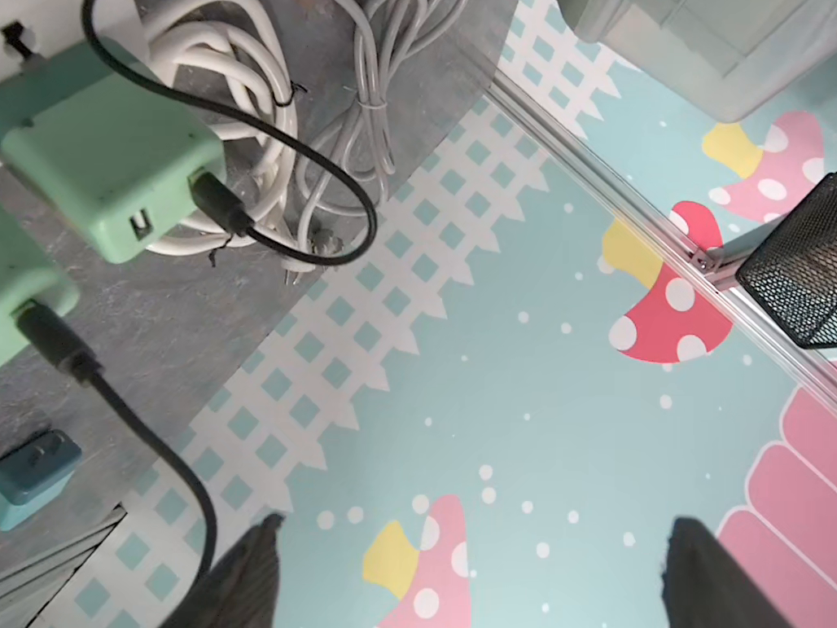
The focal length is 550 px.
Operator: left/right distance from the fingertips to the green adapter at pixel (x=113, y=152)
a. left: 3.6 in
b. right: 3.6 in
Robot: a. left: 3.6 in
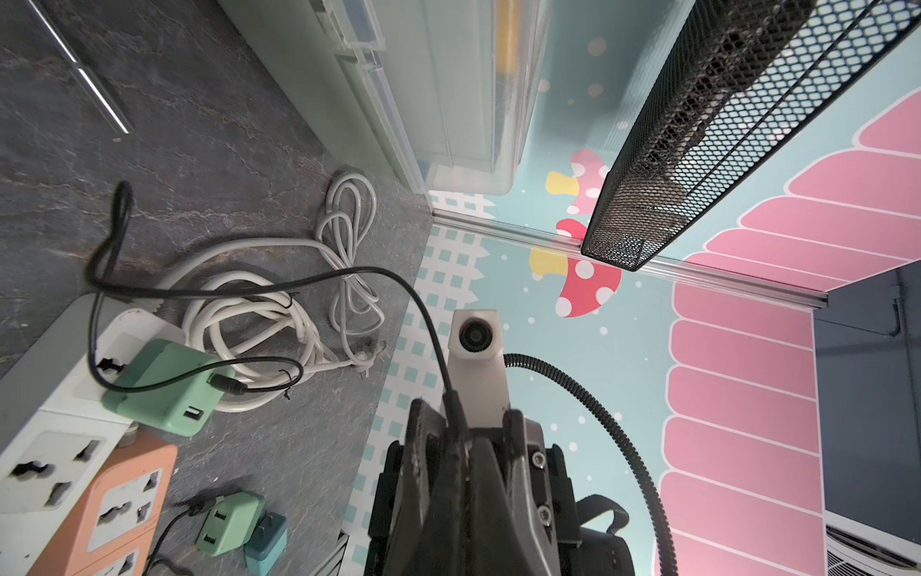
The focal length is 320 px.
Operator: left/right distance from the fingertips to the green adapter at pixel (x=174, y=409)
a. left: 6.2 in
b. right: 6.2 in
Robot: a. left: 6.2 in
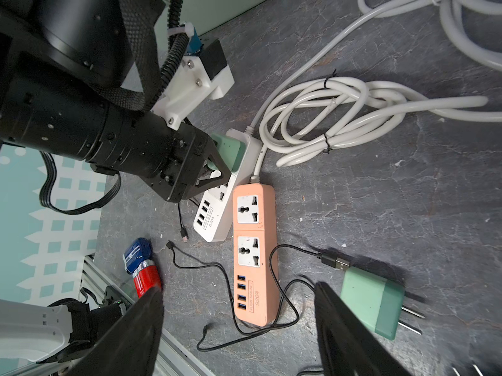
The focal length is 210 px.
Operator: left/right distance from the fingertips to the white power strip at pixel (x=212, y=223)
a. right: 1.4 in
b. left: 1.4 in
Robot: b. left: 1.4 in
